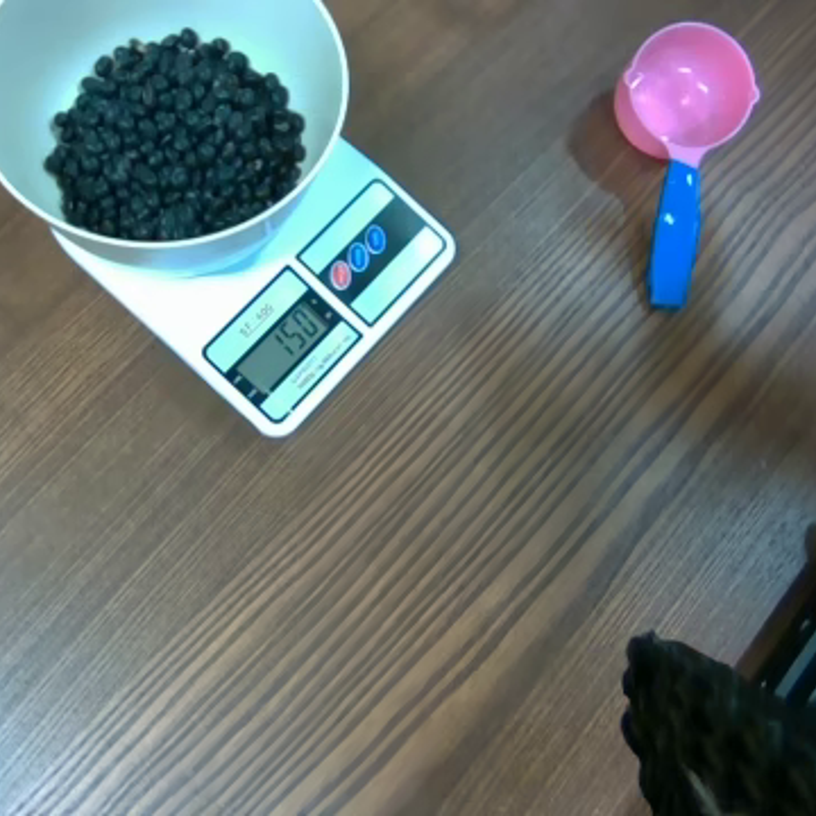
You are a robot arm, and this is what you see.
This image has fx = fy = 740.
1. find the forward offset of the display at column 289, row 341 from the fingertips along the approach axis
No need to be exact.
29 cm.
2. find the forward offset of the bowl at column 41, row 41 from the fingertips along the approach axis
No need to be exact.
32 cm.
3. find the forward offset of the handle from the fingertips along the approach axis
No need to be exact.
35 cm.
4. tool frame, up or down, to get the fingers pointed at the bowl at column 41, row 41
Up.
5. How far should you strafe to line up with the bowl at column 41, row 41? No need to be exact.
12 cm left.
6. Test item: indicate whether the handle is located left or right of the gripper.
Right.
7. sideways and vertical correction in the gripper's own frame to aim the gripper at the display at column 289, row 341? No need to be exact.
1 cm left, then 6 cm down.
